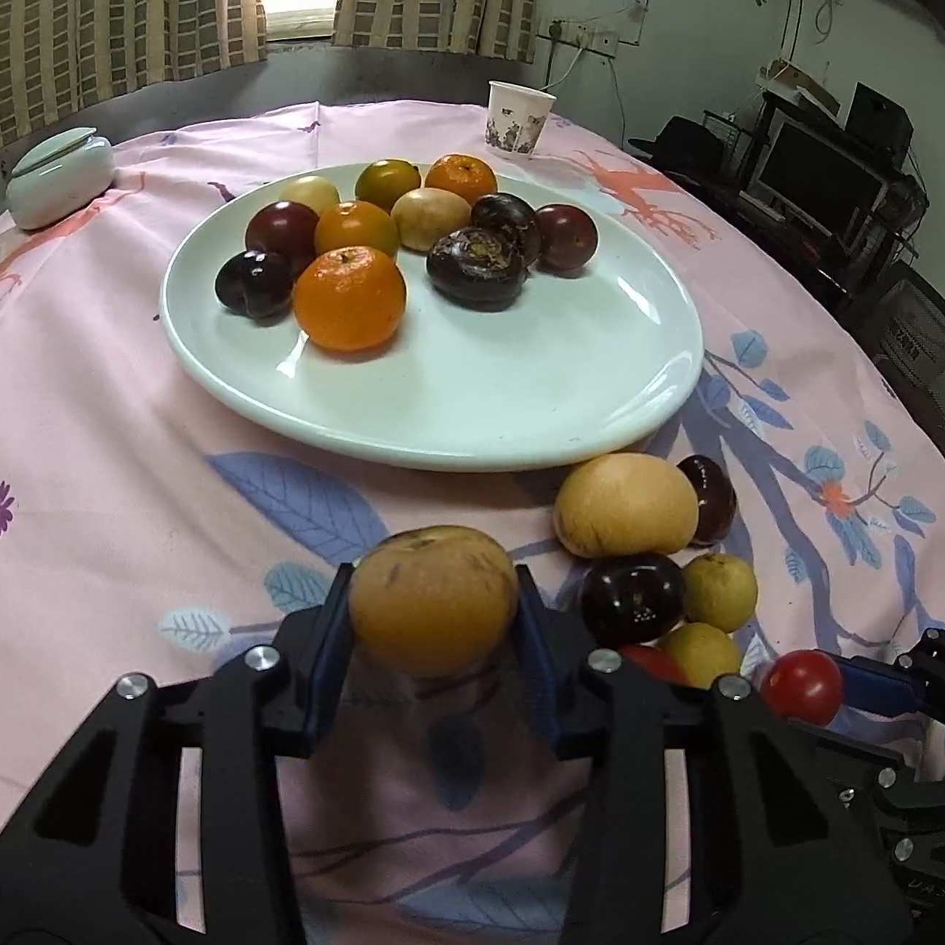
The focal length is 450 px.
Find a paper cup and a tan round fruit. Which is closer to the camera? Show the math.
Paper cup: pixel (518, 118), depth ≈ 35.1 cm
Tan round fruit: pixel (432, 599), depth ≈ 9.3 cm
Comparison: 9.3 < 35.1
Answer: tan round fruit
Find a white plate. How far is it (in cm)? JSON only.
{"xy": [504, 406], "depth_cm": 16.9}
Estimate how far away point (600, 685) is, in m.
0.07
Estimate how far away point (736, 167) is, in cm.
101.8
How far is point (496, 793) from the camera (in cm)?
9.2
